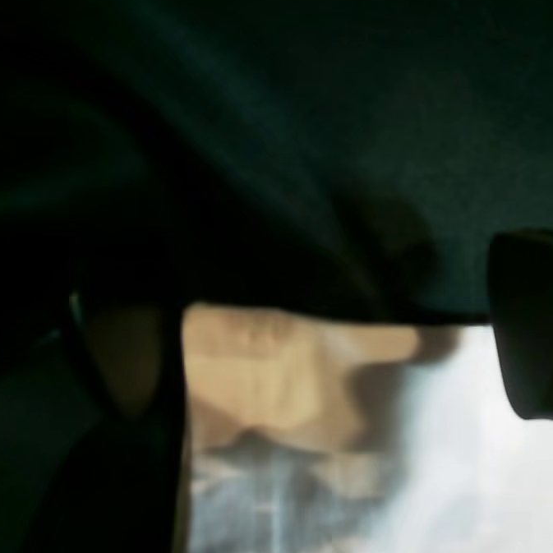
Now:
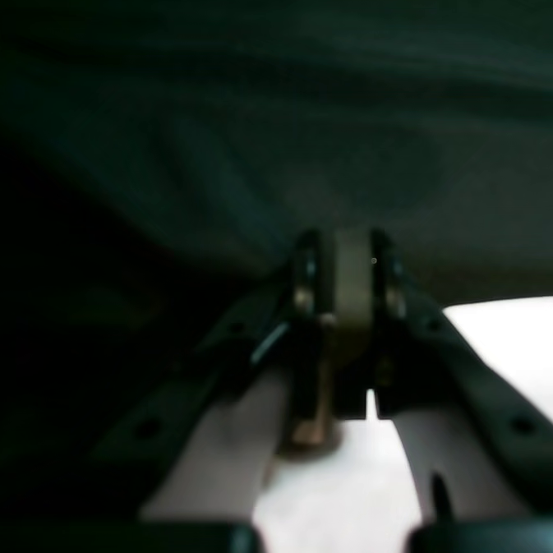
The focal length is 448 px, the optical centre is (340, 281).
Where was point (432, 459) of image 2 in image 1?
on the gripper
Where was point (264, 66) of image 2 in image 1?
out of view
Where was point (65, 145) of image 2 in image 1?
out of view
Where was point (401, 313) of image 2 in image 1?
on the gripper
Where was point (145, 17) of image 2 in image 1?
out of view
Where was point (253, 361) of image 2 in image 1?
on the gripper
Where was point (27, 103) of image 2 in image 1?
out of view
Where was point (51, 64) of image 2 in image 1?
out of view
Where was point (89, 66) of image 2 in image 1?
out of view
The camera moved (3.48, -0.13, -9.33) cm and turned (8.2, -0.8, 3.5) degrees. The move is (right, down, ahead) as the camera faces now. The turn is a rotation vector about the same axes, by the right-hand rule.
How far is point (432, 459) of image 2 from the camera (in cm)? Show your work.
Same point in image 1: it moves with the camera, so can't triangulate
Depth by eye ≈ 8.1 cm
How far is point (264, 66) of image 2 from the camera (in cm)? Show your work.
Same point in image 1: out of view, so can't triangulate
Depth by eye ≈ 21.3 cm
